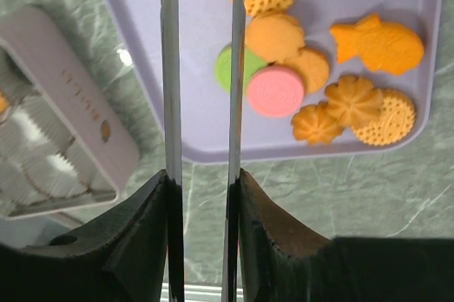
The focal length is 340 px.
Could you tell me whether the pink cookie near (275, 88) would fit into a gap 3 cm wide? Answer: no
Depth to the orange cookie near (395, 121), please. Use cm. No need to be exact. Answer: Maybe 26 cm.
